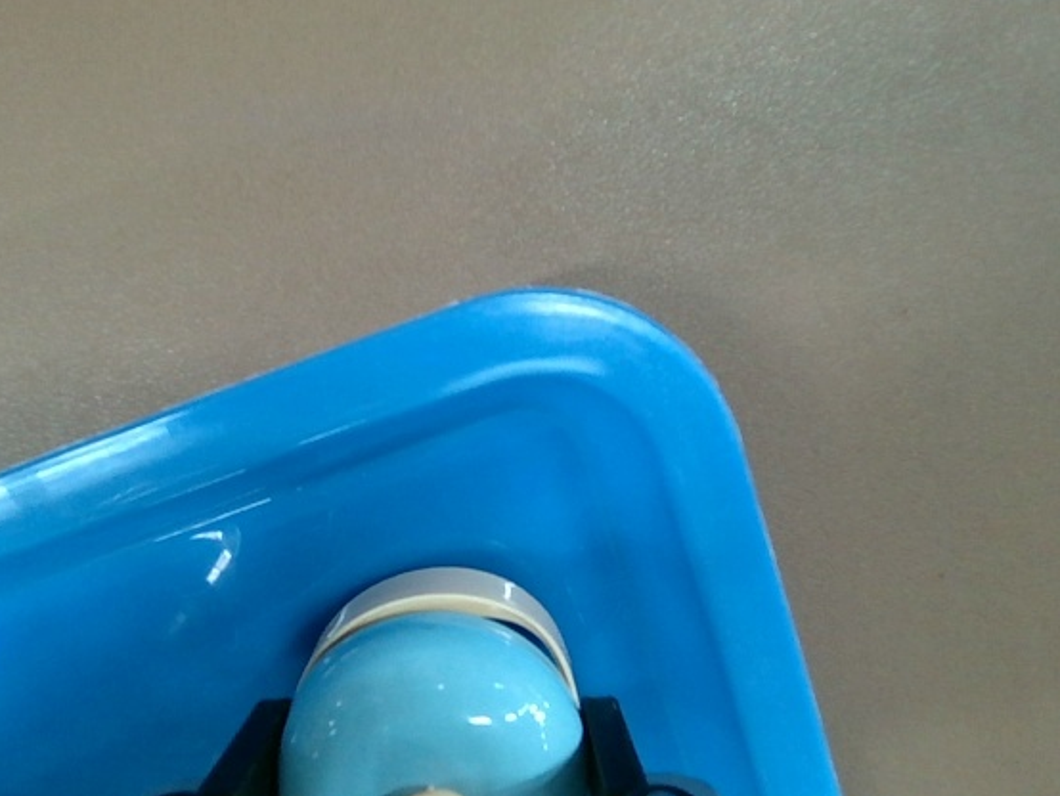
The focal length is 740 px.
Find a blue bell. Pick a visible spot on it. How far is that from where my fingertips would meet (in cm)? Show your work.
Where the fingertips would meet: at (435, 729), depth: about 16.4 cm
Blue bell: at (423, 754), depth: about 12.2 cm
Ahead = object depth - fingertip depth = 12.2 - 16.4 = -4.2 cm
Right of the fingertips: about 0.1 cm
Down from the fingertips: about -1.1 cm
Straight-line distance = sqrt(ahead^2 + right^2 + down^2) = sqrt((-4.2)^2 + 0.1^2 + (-1.1)^2) = 4.3 cm
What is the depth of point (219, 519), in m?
0.16
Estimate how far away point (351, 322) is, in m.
0.15
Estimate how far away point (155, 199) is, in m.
0.15
